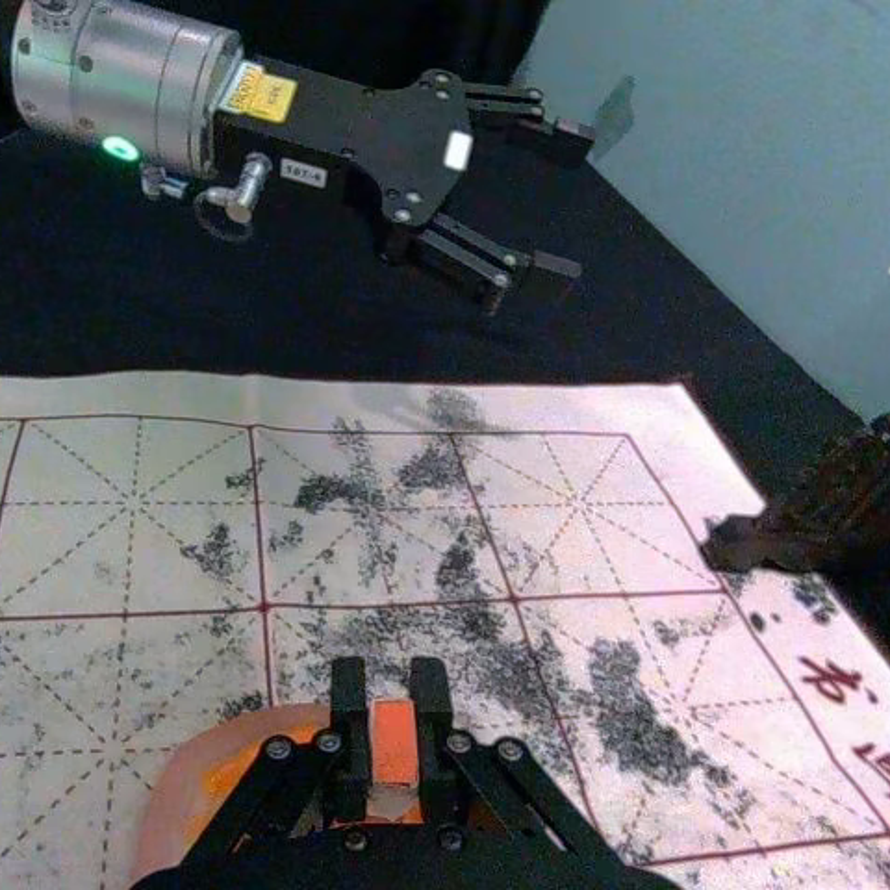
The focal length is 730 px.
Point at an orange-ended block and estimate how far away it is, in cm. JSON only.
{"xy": [392, 724], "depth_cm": 15.1}
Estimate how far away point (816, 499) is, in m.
0.30
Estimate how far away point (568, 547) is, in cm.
31.6
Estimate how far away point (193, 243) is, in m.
0.46
